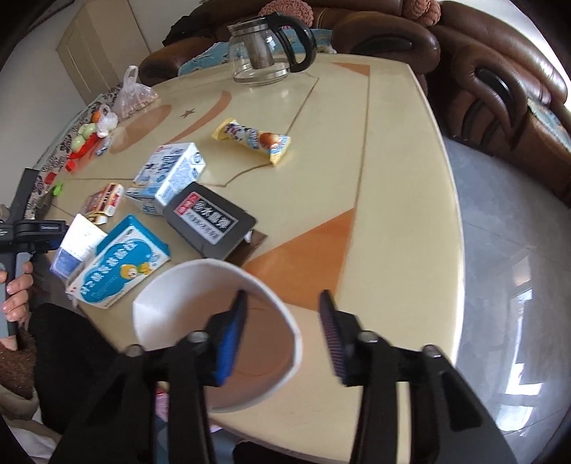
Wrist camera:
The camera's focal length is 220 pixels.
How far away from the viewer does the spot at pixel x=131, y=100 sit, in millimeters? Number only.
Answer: 475
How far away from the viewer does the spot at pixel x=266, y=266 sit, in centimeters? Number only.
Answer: 18.2
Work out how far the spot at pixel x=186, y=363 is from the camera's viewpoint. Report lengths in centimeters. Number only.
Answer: 6.0
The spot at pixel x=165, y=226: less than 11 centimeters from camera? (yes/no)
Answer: no
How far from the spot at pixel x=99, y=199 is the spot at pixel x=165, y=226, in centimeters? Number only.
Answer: 17.0
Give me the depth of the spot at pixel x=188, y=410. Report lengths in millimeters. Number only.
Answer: 42
